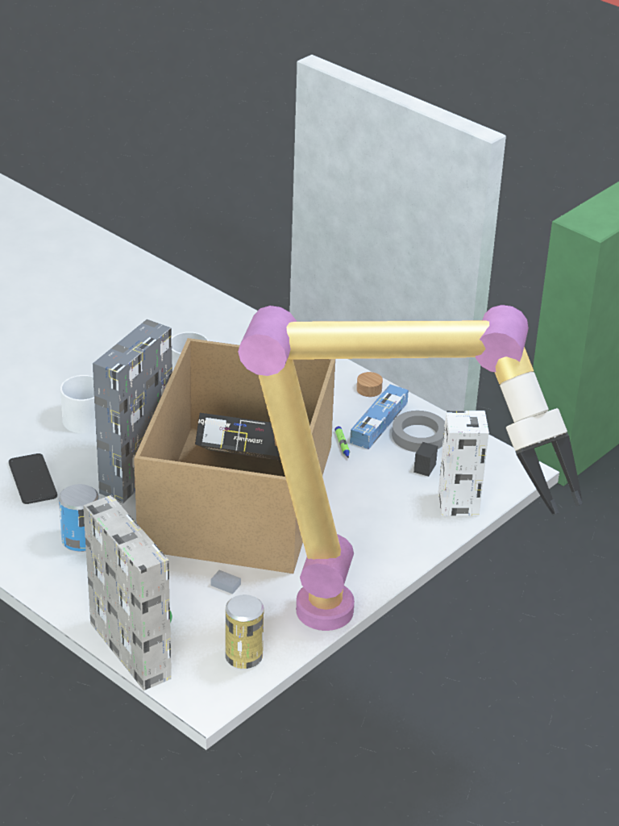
Q1. Which is the more distant of pixel (483,619) and the can at (74,515)?
A1. Pixel (483,619)

Q2. distance the block at (226,581) and the box at (128,591)
A2. About 0.33 m

Q3. Estimate the camera's range to the box at (128,591).
A3. About 2.87 m

Q4. Could you estimate how far the mug at (78,404) is from the camera?
A4. About 3.49 m

Q5. How far from the camera would you say the block at (226,581) is?
A5. About 3.16 m

Q6. Pixel (242,358) closer than pixel (554,349)?
A6. Yes

Q7. ok so pixel (199,385) and pixel (345,4), which one is further away from the camera in this shot
A7. Pixel (345,4)

Q8. how far away is pixel (343,599) from the camera in this shot
A8. About 3.11 m

